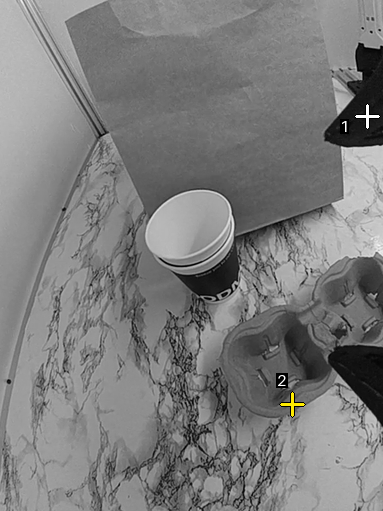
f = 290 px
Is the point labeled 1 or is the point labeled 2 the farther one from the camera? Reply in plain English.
Of the point labeled 1 and the point labeled 2, the more distant from the viewpoint is the point labeled 2.

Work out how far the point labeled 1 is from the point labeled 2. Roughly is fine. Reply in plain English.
The point labeled 2 lies at a distance from the point labeled 1 of about 240 millimeters.

